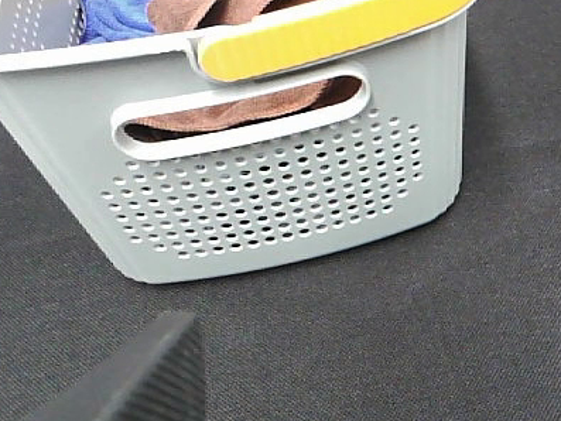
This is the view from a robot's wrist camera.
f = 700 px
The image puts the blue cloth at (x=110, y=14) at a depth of 19 in.
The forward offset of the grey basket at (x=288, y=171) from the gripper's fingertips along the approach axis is 10 in.
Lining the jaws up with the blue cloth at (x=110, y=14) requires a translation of 7 in left and 0 in up.
